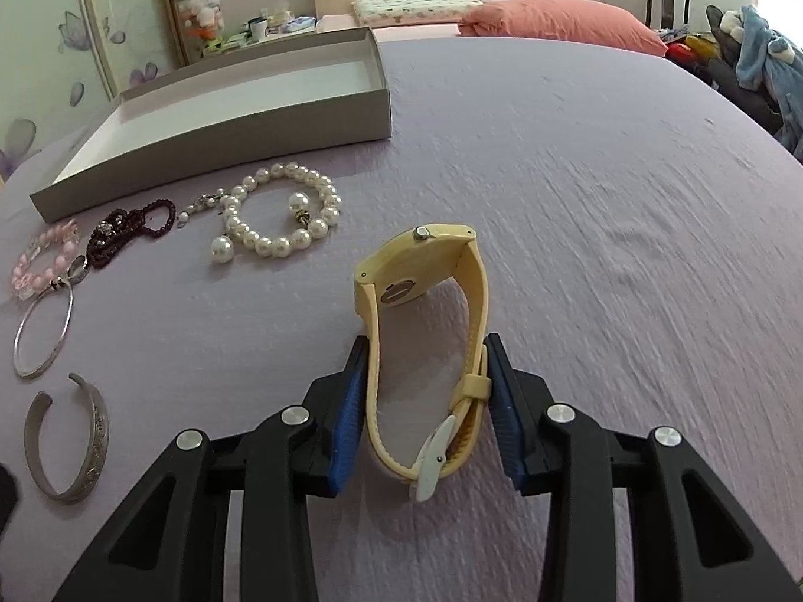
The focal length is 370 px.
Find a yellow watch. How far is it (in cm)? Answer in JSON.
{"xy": [424, 256], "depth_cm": 12.1}
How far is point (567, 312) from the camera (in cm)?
14.1
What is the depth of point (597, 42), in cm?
100.1
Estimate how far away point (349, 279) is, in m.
0.154
